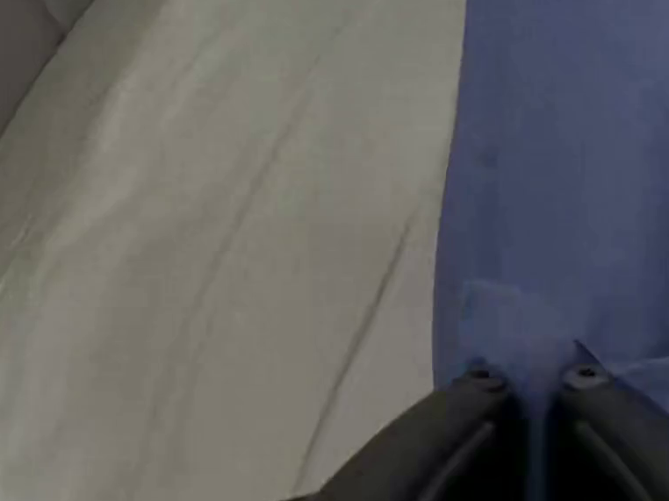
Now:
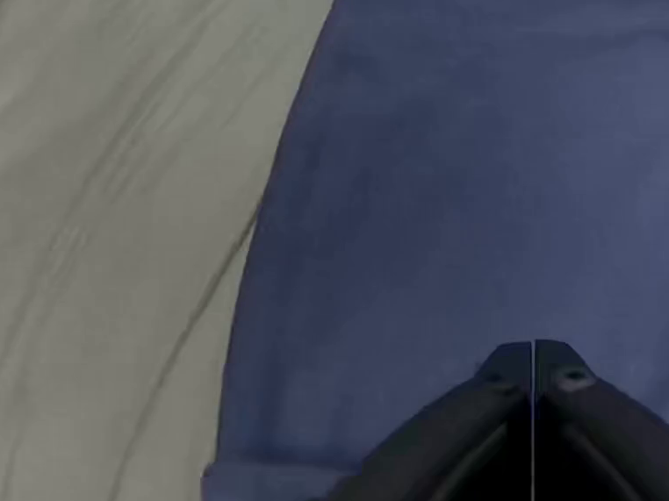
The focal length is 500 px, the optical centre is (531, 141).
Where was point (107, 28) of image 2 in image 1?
[224, 108]
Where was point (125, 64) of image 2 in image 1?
[251, 136]
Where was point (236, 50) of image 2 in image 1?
[356, 104]
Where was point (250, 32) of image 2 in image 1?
[366, 85]
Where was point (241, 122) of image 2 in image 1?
[376, 165]
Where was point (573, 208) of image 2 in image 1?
out of view
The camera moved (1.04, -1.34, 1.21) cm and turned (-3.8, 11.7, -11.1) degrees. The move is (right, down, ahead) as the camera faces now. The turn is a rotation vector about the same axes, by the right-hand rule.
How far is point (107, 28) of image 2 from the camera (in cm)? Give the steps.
Same point in image 1: (224, 108)
Lens distortion: too large to triangulate
Depth ≈ 21.5 cm
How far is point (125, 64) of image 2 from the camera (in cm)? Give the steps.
Same point in image 1: (251, 136)
Lens distortion: too large to triangulate
Depth ≈ 20.5 cm
